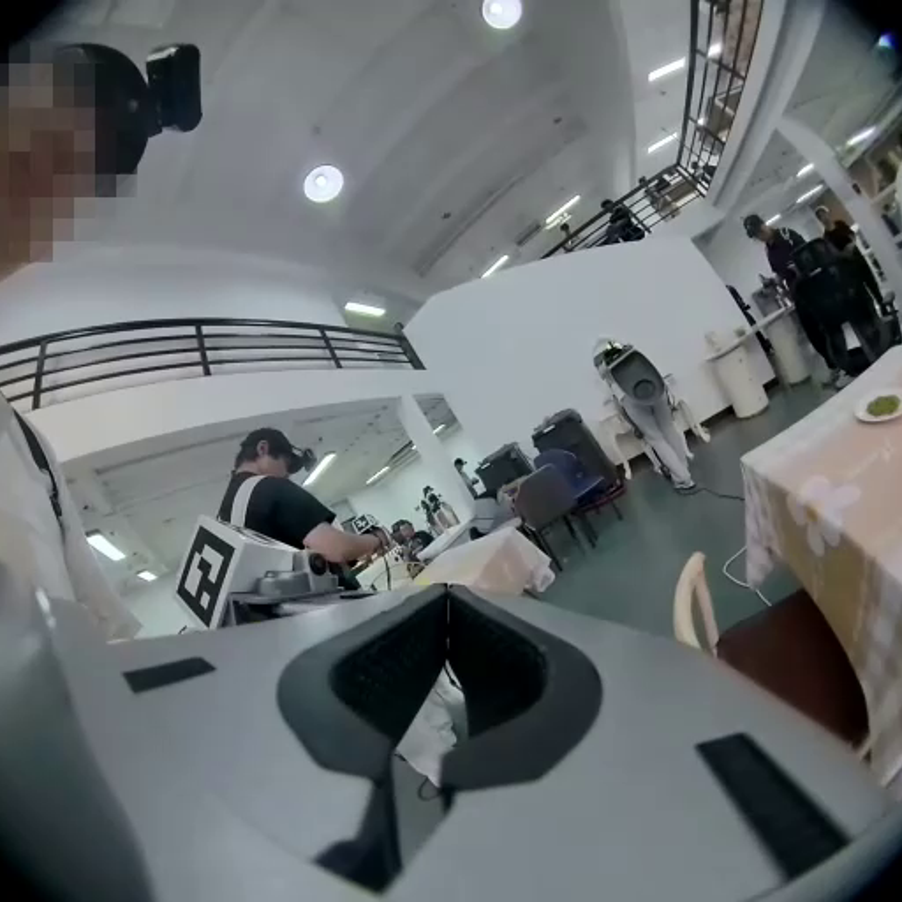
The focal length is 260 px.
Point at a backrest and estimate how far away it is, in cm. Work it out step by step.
Position in the image: (547, 495)
Opposite edges: (524, 518), (564, 479)
Span in the image = sqrt((564 - 524)^2 + (518 - 479)^2) = 56 px
Actual span: about 39.9 cm
Distance from the camera = focal length * actual span / span in the image = 260 * 39.9 / 56 = 185.2 cm
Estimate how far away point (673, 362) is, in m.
2.359
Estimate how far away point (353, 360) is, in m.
3.200
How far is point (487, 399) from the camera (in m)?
3.698
